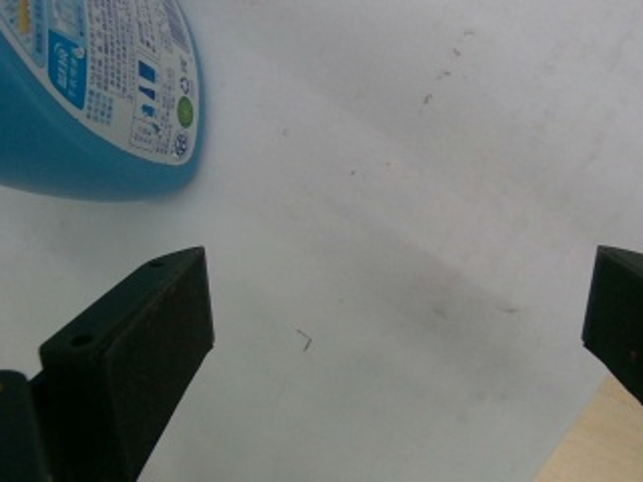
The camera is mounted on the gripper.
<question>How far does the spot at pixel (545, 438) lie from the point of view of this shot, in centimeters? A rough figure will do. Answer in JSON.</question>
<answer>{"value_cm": 16}</answer>
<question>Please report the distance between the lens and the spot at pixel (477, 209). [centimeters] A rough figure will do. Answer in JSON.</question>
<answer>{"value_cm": 16}</answer>
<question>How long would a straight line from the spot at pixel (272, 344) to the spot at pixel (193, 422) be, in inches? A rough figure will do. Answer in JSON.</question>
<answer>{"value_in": 2}</answer>
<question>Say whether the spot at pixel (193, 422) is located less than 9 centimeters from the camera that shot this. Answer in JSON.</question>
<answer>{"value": false}</answer>
